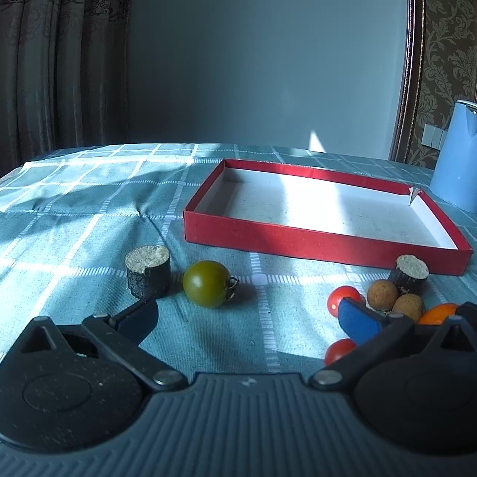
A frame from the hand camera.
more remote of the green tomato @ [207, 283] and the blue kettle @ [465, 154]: blue kettle
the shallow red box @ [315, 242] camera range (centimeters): 24.2
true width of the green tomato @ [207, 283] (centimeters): 3.5
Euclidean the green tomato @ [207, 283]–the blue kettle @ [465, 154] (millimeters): 566
